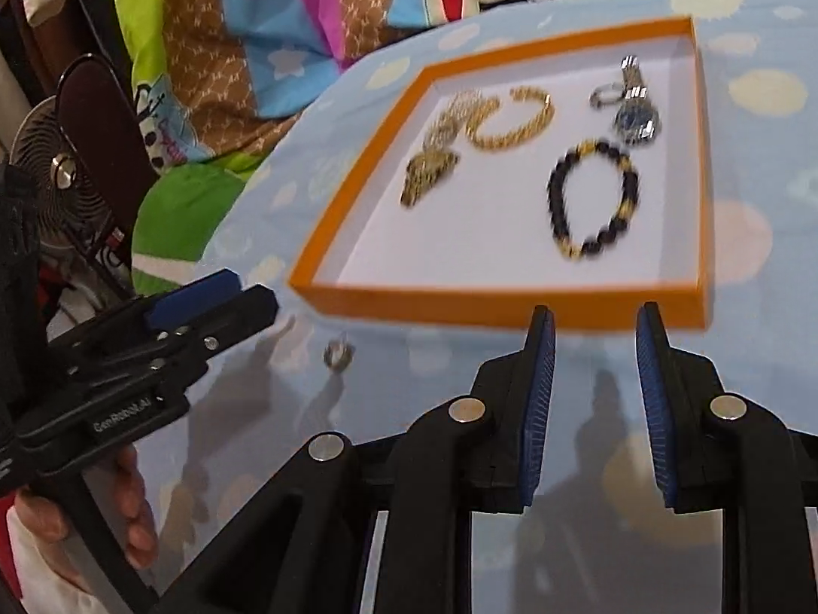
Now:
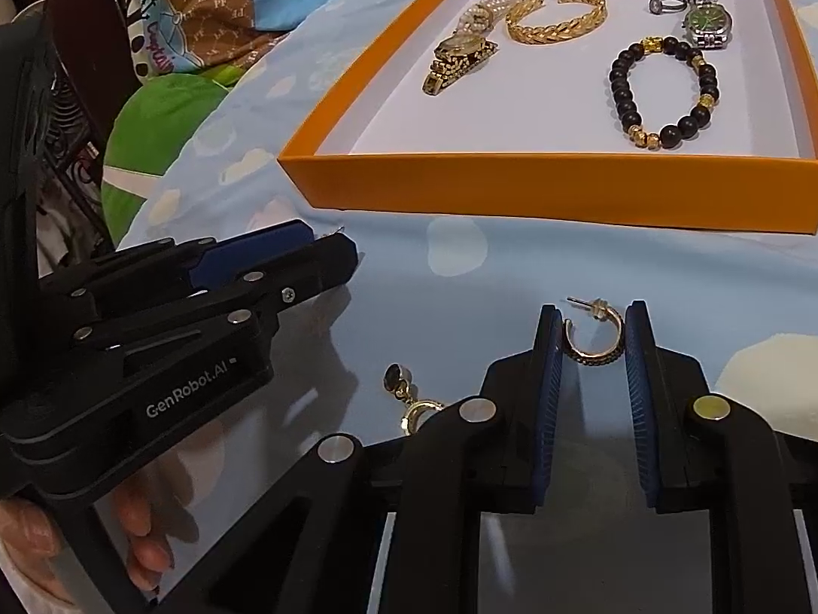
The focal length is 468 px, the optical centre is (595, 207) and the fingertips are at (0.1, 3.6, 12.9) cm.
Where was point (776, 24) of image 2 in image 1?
[697, 114]
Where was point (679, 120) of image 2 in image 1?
[599, 232]
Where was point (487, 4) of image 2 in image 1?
[450, 111]
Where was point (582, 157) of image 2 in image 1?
[511, 292]
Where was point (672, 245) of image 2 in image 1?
[587, 353]
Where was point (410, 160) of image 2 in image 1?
[381, 294]
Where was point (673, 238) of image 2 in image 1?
[588, 346]
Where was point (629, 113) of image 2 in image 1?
[560, 226]
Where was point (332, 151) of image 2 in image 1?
[325, 278]
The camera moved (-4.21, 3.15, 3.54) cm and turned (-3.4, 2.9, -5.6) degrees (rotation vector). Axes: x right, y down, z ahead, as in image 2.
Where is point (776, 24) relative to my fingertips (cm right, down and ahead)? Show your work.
Same point in image 1: (697, 114)
Lens distortion: too large to triangulate
Depth by eye ≈ 20.6 cm
Right of the camera ≈ 9.0 cm
Down from the camera ≈ -9.0 cm
From the fingertips = (right, down, depth) - fingertips = (9.0, -9.0, 20.6) - (0.1, 3.6, 12.9) = (8.9, -12.6, 7.7) cm
Would closing now pinch that exact spot? no
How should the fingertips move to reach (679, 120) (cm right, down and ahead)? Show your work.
Same point in image 1: (599, 232)
Lens distortion: small
Without the rotation = (599, 232) rotated by (3.4, -2.9, 5.6) degrees = (574, 203)
Parallax in x = 574 - 679 = -105 px
Pixels from centre = 574 - 595 = -21 px
Depth = (focal length * move right - pixels from centre * move ahead) / parallax = (468 * (-4.21) - (-21) * 3.54) / (-105) = (-1970.28 - (-74.34)) / (-105) = -1895.94 / (-105) = 18.1 cm
Right of the camera = (x - centre x) * depth / focal length = (679 - 595) * 18.1 / 468 = 3.2 cm
Down from the camera = (y - centre y) * depth / focal length = (120 - 207) * 18.1 / 468 = -3.4 cm
From the fingertips = (right, down, depth) - fingertips = (3.2, -3.4, 18.1) - (0.1, 3.6, 12.9) = (3.1, -7.0, 5.2) cm
Would closing now pinch that exact spot? no
